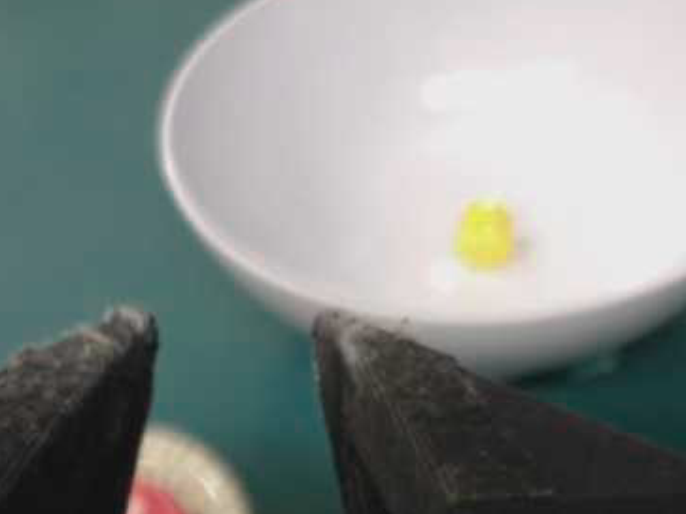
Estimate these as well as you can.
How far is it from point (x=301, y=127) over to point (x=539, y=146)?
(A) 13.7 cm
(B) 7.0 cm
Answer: B
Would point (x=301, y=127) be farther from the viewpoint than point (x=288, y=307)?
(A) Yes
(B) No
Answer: A
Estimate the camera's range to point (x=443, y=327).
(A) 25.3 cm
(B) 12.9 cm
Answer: A
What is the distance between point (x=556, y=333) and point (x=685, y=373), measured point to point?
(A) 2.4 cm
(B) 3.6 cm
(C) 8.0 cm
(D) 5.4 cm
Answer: C
